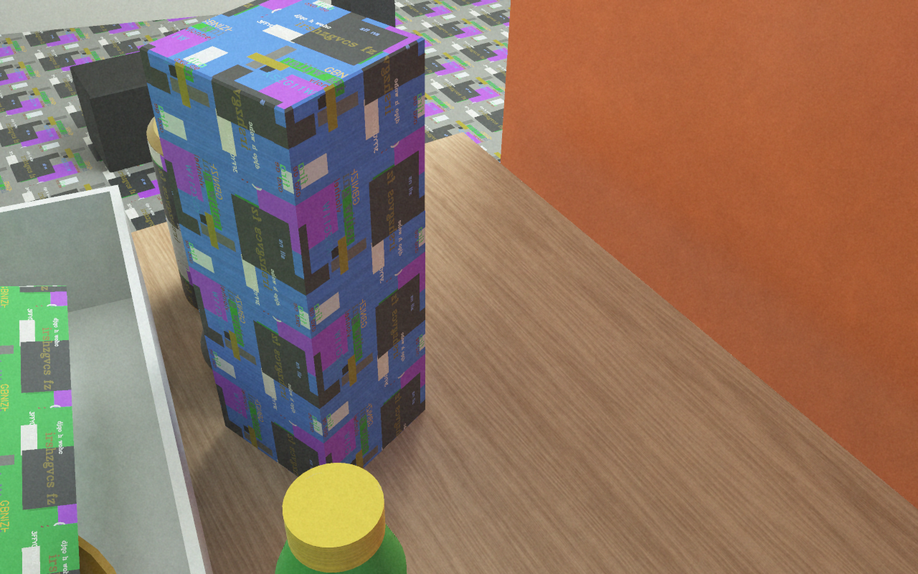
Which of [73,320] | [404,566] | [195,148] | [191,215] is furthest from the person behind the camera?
[73,320]

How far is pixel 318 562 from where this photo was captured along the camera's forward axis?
25.2cm

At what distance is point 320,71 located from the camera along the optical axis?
28.8cm

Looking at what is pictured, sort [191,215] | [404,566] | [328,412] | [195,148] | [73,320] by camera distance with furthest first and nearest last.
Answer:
[73,320] → [328,412] → [191,215] → [195,148] → [404,566]

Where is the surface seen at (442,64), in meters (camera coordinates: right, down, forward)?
(-0.051, -0.697, 2.723)

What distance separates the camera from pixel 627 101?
1.802 feet

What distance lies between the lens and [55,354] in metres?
0.36

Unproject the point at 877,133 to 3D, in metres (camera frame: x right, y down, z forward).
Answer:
(0.196, -0.072, 0.406)

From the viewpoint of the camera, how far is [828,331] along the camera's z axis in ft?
1.54

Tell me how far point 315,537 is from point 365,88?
0.15 m

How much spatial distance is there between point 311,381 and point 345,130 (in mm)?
107

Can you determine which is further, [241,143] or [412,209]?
[412,209]

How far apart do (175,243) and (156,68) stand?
0.18m

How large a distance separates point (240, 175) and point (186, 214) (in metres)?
0.05

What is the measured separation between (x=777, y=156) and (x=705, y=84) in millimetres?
60

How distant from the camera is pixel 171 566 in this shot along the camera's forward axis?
366mm

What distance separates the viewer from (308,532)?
0.819 ft

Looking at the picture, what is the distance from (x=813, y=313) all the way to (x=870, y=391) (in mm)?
50

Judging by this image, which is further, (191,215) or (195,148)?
(191,215)

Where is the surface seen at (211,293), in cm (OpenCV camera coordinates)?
(-10.3, 0.3, 36.2)

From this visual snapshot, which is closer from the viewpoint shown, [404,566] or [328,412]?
[404,566]

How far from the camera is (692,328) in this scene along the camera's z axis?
49.1 centimetres

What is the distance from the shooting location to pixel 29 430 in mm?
342
